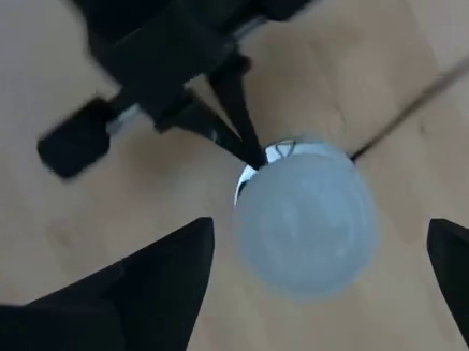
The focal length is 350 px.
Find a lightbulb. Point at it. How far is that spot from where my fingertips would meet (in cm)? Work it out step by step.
Where the fingertips would meet: at (321, 227), depth ≈ 10.9 cm
Lightbulb: at (304, 214), depth ≈ 12.6 cm
Forward = object depth - fingertip depth = 12.6 - 10.9 = 1.7 cm
Right of the fingertips ≈ -0.5 cm
Down from the fingertips ≈ -0.2 cm
Total distance = √(forward² + right² + down²) = √(1.7² + (-0.5)² + (-0.2)²) = 1.8 cm
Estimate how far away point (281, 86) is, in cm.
28.3
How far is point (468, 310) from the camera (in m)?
0.085
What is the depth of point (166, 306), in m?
0.075
